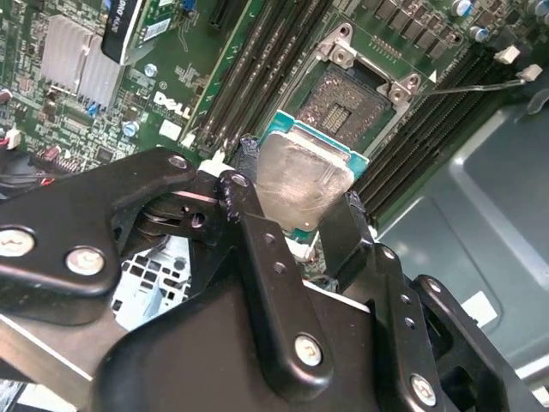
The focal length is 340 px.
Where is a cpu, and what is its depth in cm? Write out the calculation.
Pixel: (302, 182)
Opposite edges: (258, 155), (336, 199)
Span in the image = √((336 − 258)² + (199 − 155)²) = 90 px
True span ≈ 3.9 cm
Depth = focal length × true span ÷ span in the image = 340 × 3.9 ÷ 90 = 14.7 cm
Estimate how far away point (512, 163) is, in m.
0.208
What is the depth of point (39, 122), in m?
0.241
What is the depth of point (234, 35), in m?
0.177
